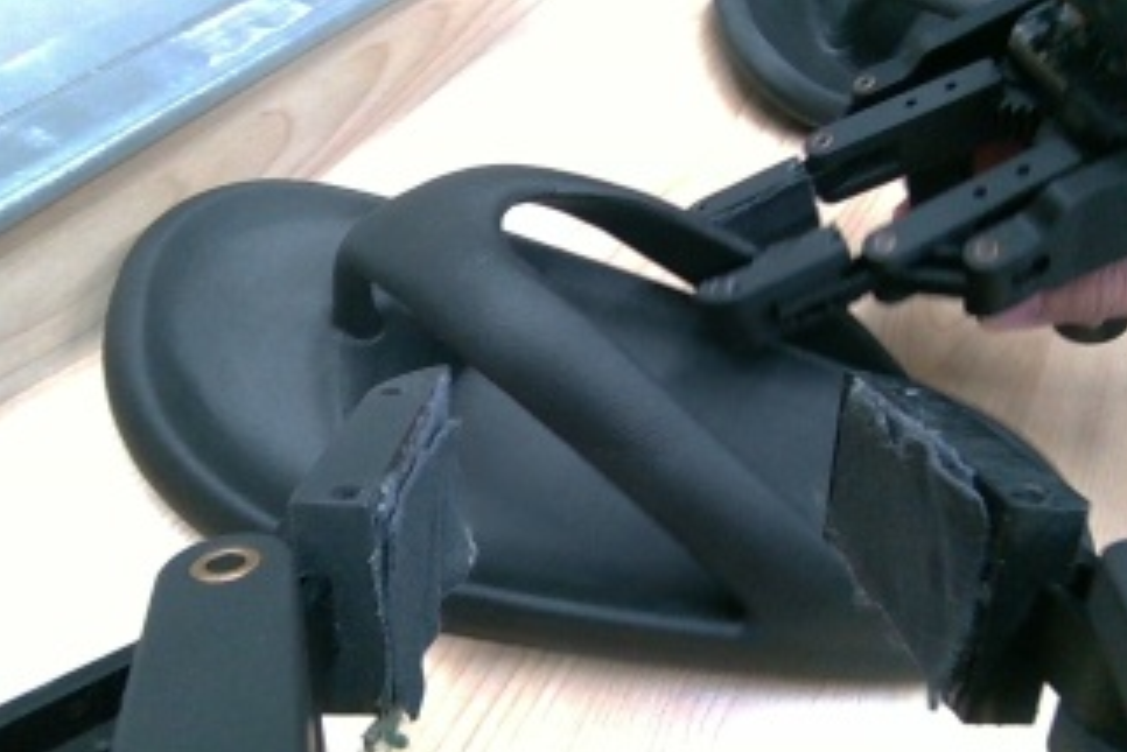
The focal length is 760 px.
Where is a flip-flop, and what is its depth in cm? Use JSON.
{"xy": [649, 449], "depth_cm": 16.7}
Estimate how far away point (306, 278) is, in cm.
20.6
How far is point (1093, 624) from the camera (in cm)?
6.7
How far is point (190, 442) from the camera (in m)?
0.178
